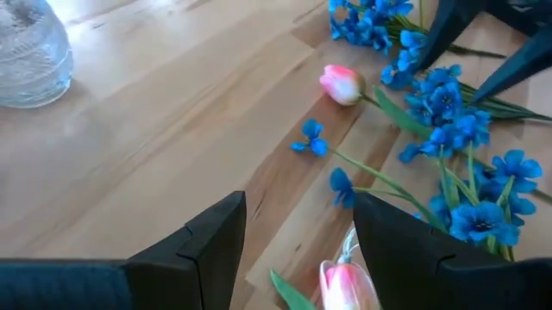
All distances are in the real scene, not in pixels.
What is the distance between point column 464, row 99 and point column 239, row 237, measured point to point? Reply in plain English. Straight line: 31.6 cm.
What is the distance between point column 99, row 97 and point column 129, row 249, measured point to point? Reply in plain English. Straight line: 13.0 cm.
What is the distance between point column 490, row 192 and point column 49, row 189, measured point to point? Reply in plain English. Straight line: 33.3 cm.
